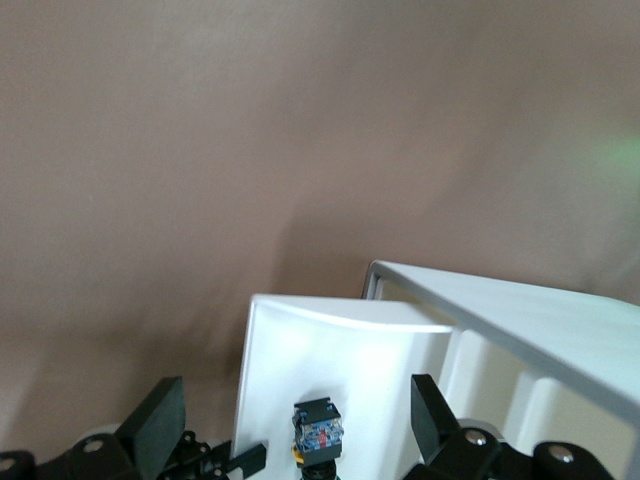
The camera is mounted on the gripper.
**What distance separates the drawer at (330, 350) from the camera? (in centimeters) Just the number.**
32.9

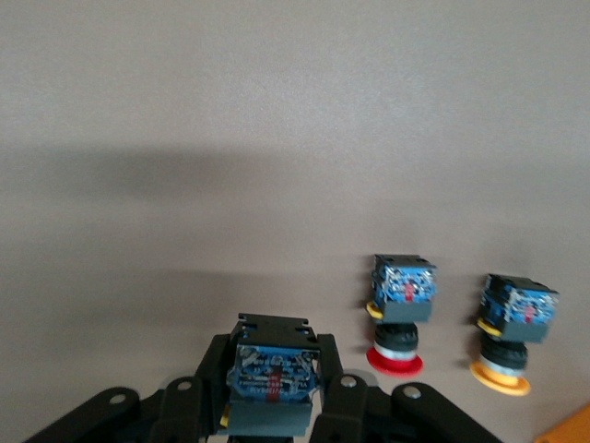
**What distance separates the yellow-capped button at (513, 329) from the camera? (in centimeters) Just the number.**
23.6

